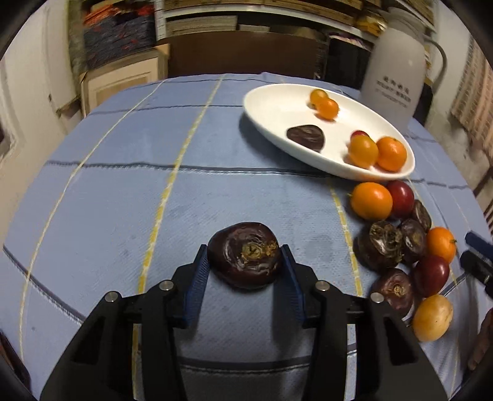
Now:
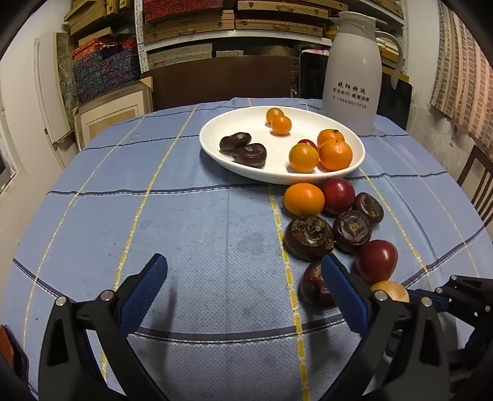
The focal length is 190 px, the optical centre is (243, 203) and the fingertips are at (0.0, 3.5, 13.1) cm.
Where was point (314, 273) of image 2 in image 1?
[387, 286]
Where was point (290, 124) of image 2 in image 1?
[337, 110]
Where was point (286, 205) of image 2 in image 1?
[354, 205]
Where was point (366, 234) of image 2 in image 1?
[423, 245]
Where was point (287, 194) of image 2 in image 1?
[356, 193]
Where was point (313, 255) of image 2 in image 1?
[383, 266]
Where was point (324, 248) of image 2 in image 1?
[395, 259]
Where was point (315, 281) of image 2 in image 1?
[390, 296]
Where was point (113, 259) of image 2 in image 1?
[132, 260]
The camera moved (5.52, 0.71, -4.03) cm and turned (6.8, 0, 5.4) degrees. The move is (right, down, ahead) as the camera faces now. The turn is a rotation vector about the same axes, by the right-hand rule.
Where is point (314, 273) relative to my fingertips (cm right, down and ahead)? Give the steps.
In image 1: (387, 286)
Lens distortion: too large to triangulate
Depth ≈ 12.8 cm
Right of the camera ≈ 5.2 cm
Down from the camera ≈ 5.2 cm
Offset = (right, down, depth) − fingertips = (5.2, 5.2, 12.8) − (0.0, 3.5, 13.1) = (5.2, 1.7, -0.3) cm
Between the fingers? no
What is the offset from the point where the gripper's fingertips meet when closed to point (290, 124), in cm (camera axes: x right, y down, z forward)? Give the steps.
In image 1: (337, 110)
Lens distortion: too large to triangulate
Depth ≈ 30.2 cm
Right of the camera ≈ 8.1 cm
Down from the camera ≈ -13.6 cm
Offset = (right, down, depth) − fingertips = (8.1, -13.6, 30.2) − (0.0, 3.5, 13.1) = (8.1, -17.1, 17.1) cm
Between the fingers? no
